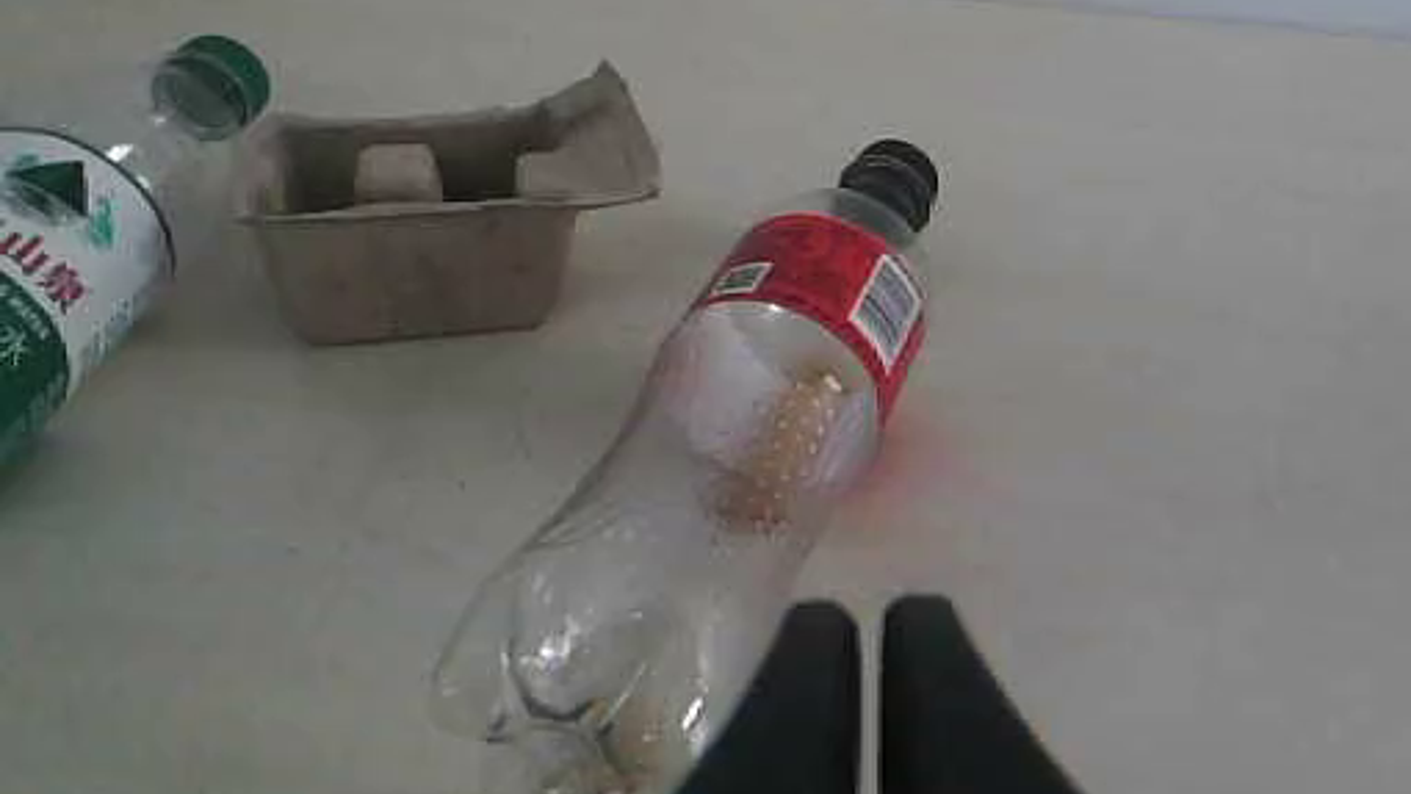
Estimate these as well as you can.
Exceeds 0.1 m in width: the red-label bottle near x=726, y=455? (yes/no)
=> No.
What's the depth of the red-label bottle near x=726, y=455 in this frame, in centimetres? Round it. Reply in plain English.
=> The camera sees the red-label bottle near x=726, y=455 at a depth of 33 cm.
